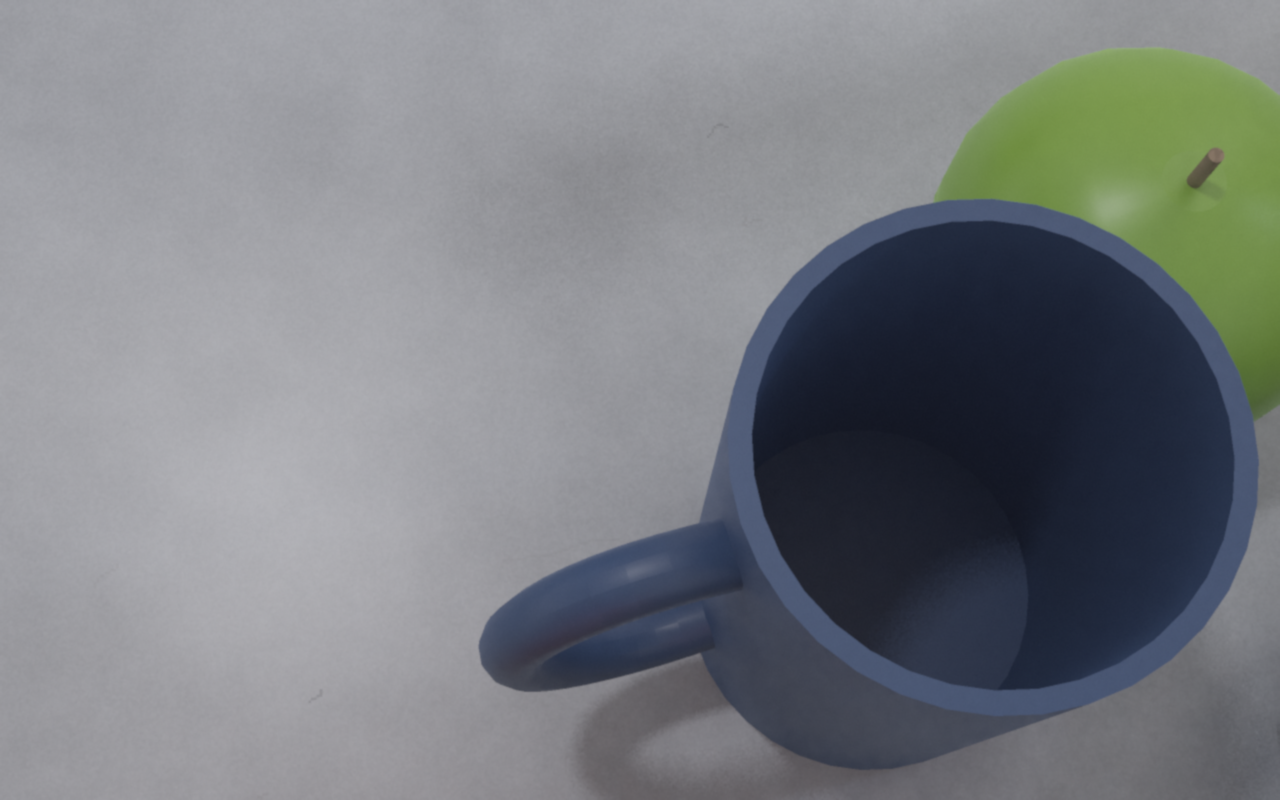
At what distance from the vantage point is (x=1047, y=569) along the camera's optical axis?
30.0 cm

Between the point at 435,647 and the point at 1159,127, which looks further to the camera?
the point at 435,647

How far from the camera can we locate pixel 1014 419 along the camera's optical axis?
0.932ft

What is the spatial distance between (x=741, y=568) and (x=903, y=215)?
0.164 feet

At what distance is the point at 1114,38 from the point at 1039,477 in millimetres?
109

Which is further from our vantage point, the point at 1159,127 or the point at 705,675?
the point at 705,675

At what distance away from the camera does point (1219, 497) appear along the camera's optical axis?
0.21 metres

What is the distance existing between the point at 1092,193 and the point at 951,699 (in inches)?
4.07

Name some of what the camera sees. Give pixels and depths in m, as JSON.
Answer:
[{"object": "mug", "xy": [933, 497], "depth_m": 0.319}]

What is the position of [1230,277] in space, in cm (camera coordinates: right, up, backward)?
(9.3, 1.9, -26.7)

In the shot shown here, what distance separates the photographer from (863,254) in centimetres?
21.9

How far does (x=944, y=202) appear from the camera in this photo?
21.9cm

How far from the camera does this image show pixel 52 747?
308mm

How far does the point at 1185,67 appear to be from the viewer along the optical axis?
281mm

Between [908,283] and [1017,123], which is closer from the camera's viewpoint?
[908,283]

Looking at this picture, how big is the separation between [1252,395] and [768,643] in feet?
0.33

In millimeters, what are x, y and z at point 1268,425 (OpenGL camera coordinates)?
(121, -5, -328)

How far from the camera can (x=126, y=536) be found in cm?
31.8
